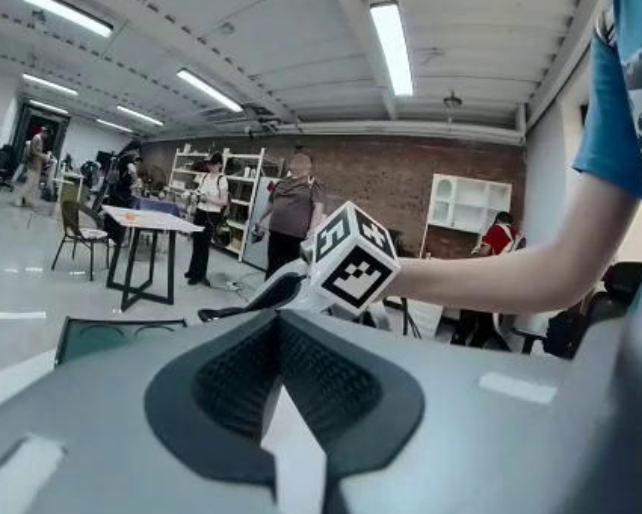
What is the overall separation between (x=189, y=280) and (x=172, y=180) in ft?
10.157

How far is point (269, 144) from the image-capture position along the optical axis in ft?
13.145

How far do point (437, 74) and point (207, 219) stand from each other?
10.197ft

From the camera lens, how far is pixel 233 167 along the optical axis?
3926 mm

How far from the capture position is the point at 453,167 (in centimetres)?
291.1

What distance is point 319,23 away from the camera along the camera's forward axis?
1462 mm

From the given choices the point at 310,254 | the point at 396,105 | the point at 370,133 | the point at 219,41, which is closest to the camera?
the point at 310,254

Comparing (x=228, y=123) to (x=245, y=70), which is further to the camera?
(x=228, y=123)

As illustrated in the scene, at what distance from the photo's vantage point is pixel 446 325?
2916 millimetres

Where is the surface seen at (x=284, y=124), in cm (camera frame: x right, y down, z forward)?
(-60.2, -238.5, 363.6)

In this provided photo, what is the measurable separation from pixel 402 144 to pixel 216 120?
11.926 feet

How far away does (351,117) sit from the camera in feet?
11.379

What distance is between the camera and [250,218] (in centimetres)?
363.8

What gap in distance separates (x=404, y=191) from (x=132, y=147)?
405.8 centimetres

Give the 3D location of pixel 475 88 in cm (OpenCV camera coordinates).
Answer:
(195.1, -183.7, 206.0)

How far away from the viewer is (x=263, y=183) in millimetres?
3533

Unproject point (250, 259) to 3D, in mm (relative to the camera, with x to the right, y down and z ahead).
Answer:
(-1159, 63, 3683)

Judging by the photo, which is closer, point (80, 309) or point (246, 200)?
point (80, 309)

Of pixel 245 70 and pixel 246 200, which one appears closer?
pixel 245 70

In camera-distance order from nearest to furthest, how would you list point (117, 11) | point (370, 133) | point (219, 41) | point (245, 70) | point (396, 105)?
point (117, 11) → point (219, 41) → point (245, 70) → point (396, 105) → point (370, 133)

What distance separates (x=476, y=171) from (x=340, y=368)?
11.947 ft

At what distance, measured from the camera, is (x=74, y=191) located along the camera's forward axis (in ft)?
10.916

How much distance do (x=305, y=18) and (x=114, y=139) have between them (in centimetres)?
553.1
